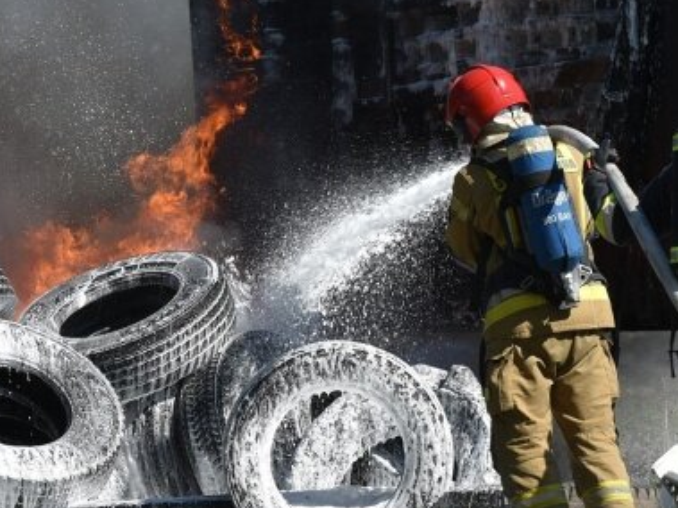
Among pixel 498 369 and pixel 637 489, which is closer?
pixel 498 369

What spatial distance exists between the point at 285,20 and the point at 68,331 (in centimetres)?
573

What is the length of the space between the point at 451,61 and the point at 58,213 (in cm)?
979

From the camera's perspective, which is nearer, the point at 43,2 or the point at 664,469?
the point at 664,469

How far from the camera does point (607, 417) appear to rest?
1278cm

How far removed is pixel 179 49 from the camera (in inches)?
1284

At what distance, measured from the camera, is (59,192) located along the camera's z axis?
3299 centimetres

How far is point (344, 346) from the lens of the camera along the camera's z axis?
17.7 m

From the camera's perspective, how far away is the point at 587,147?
1267cm

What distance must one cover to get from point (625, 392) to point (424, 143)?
3856 millimetres

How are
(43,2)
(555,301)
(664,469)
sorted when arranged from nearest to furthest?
(555,301) < (664,469) < (43,2)

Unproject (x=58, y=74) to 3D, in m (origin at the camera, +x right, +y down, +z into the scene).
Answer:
(-2.43, -1.56, 33.09)

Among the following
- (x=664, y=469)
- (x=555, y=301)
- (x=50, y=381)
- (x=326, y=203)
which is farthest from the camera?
(x=326, y=203)

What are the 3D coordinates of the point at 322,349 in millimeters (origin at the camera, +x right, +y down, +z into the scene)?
(-74, 440, 17593)

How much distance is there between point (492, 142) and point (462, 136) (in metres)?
0.22

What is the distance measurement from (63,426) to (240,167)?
9.07 meters

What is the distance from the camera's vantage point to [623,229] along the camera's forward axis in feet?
41.5

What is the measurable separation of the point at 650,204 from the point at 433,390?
688cm

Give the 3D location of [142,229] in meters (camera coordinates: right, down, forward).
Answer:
(-1.58, -0.19, 30.77)

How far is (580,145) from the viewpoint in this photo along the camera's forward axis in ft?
41.9

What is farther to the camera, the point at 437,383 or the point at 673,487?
the point at 437,383

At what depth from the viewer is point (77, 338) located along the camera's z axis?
70.1 ft

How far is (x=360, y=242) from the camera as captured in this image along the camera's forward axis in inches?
938
